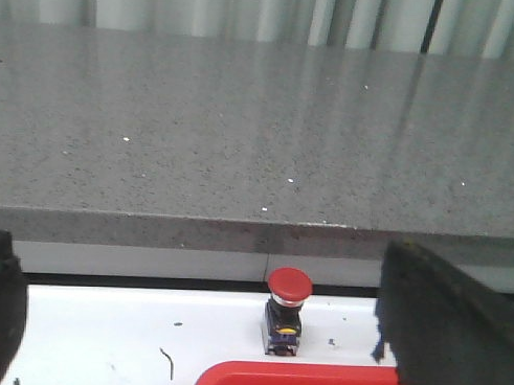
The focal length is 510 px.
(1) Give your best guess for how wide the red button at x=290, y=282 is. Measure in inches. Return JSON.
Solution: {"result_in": 1.5}
